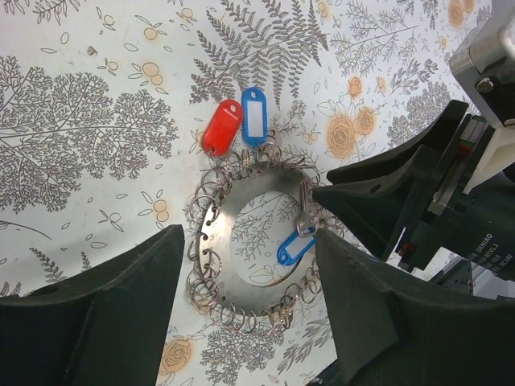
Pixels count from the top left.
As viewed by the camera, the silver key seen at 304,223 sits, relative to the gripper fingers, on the right.
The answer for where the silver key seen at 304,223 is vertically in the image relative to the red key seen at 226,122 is down.
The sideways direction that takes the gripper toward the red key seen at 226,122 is left.
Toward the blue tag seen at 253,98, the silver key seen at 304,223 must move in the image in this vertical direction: up.
